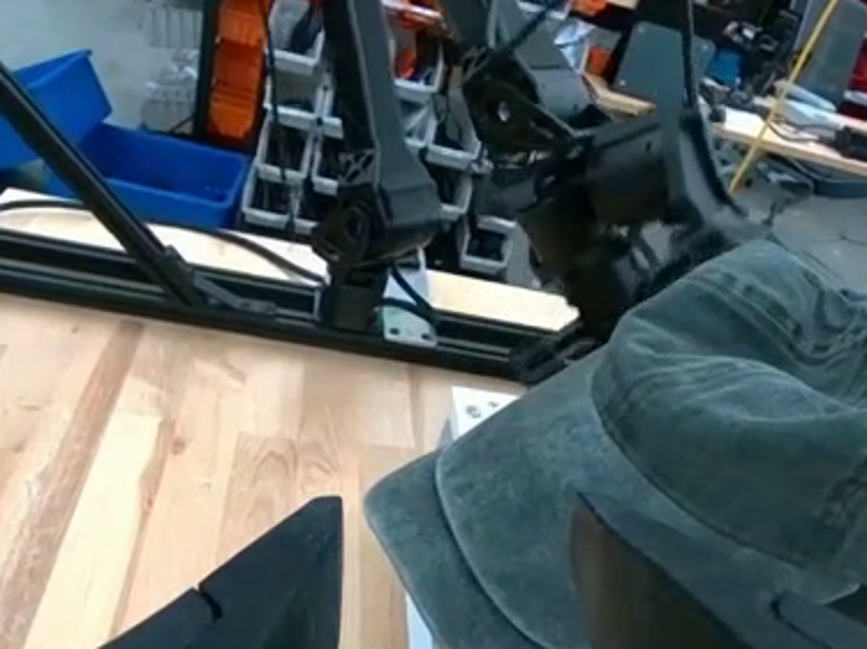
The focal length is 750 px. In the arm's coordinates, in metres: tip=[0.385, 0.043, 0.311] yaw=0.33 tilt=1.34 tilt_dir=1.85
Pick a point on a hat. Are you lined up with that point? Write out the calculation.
Hat: at (782, 416)
Where the gripper would land if it went straight down: below the picture
Gap right in the picture ≈ 0.136 m
Gap up in the picture ≈ 0.123 m
Picture right, in the arm's axes = (cos(yaw), sin(yaw)) = (cos(0.33), sin(0.33)) = (0.946, 0.324)
Picture up, in the arm's axes = (-sin(yaw), cos(yaw)) = (-0.324, 0.946)
Move = gap right * picture right + gap up * picture up = 0.136 * (0.946, 0.324) + 0.123 * (-0.324, 0.946) = (0.089, 0.160) m
Target = tip + move = (0.385, 0.043) + (0.089, 0.160) = (0.474, 0.203) m
Distance to move = sqrt(0.089^2 + 0.160^2) = 0.183 m
Lined up (within 0.02 m)? 0.183 >= 0.02, so no
